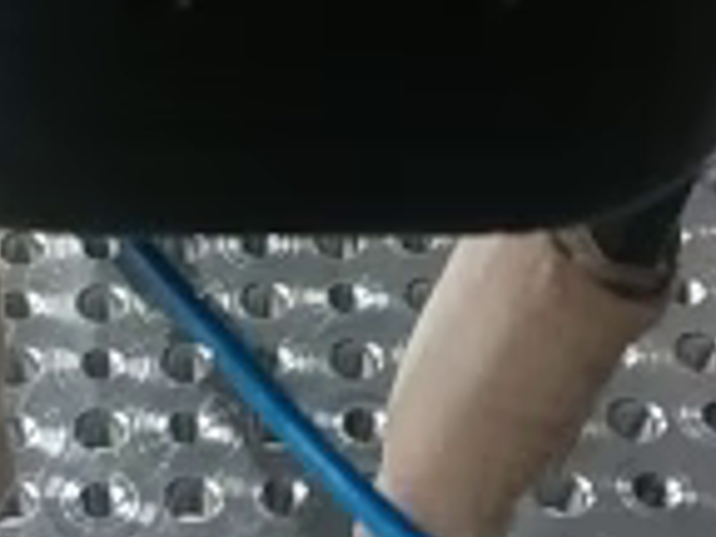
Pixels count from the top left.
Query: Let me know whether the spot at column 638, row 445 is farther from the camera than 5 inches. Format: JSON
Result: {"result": true}
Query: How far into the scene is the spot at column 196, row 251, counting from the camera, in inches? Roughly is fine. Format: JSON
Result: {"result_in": 10}
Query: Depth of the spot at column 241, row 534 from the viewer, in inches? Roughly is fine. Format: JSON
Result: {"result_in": 9}
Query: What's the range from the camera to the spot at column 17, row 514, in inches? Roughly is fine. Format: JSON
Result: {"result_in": 9}
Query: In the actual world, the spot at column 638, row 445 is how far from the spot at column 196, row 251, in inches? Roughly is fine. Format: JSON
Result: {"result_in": 3}
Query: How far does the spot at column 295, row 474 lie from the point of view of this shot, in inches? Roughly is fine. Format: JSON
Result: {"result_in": 9}
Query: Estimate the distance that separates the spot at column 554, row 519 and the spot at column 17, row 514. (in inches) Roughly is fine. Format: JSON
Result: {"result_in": 3}
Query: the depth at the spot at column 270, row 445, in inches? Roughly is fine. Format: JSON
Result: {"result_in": 9}
